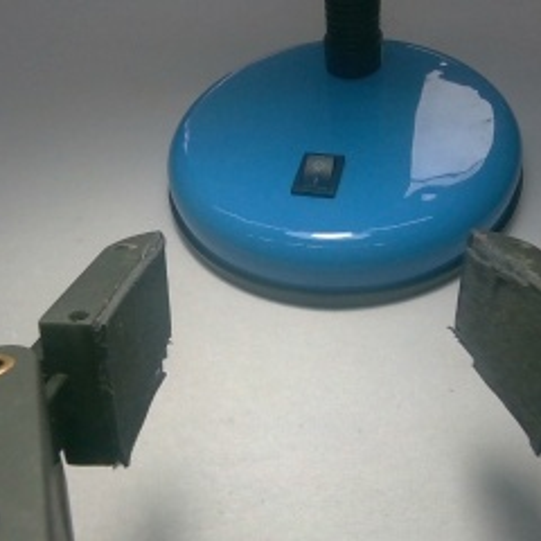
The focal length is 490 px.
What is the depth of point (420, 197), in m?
0.164
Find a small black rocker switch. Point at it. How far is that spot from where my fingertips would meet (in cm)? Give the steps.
Where the fingertips would meet: at (317, 298), depth ~ 11.2 cm
Small black rocker switch: at (316, 174), depth ~ 17.1 cm
Forward = object depth - fingertip depth = 17.1 - 11.2 = 5.9 cm
Right of the fingertips ~ 0.4 cm
Down from the fingertips ~ -4.0 cm
Total distance = sqrt(forward**2 + right**2 + down**2) = sqrt(5.9**2 + 0.4**2 + (-4.0)**2) = 7.1 cm
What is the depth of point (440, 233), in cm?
16.0
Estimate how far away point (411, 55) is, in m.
0.214
